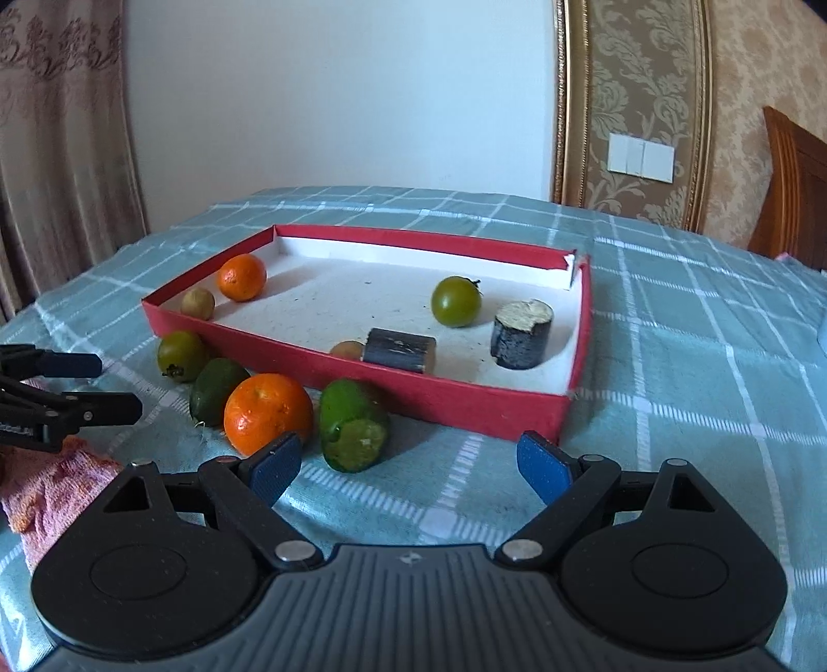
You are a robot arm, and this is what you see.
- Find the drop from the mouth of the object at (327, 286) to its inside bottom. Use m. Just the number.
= 0.03
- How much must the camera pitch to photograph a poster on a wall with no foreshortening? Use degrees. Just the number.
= 33
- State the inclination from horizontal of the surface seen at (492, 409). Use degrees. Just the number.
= 85
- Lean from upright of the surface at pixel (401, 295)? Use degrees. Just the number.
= 88
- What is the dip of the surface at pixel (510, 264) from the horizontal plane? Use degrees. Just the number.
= 70
